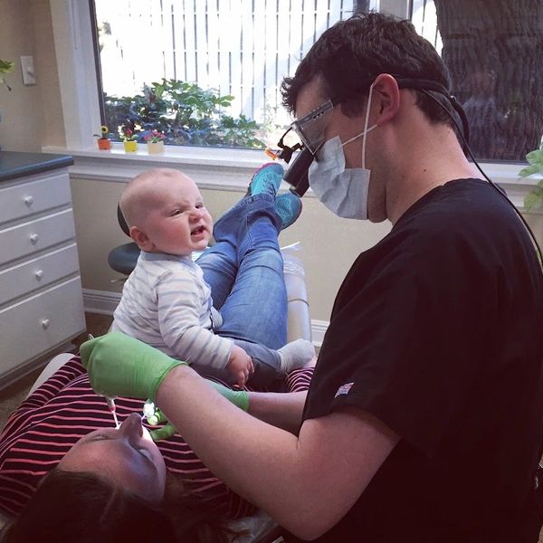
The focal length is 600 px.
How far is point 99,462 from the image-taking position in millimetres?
849

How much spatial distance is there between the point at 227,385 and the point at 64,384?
1.16ft

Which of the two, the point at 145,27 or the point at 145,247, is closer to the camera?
the point at 145,247

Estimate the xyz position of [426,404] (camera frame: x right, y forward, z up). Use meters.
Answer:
(0.18, 0.68, -0.15)

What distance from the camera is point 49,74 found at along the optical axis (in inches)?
115

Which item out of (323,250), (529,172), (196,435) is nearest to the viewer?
(196,435)

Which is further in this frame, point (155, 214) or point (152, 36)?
point (152, 36)

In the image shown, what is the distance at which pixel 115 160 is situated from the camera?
292 centimetres

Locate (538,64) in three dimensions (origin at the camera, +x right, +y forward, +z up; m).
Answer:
(1.04, 2.33, 0.80)

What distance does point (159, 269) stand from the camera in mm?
1375

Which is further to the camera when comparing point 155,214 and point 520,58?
point 520,58

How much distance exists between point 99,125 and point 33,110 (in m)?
0.32

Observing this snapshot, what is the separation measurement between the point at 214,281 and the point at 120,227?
51.2 inches

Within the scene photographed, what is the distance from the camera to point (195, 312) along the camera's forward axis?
4.44 feet

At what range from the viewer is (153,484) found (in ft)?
2.91

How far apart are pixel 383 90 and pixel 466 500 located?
0.57 meters

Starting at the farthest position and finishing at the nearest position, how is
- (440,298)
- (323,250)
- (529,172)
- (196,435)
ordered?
(323,250) → (529,172) → (196,435) → (440,298)

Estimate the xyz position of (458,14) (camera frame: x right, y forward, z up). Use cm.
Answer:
(73, 233, 100)

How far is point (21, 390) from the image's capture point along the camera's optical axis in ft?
8.02

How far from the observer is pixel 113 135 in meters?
3.09

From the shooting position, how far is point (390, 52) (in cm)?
89

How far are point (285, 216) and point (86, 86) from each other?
1517 millimetres

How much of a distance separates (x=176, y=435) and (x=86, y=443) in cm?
21
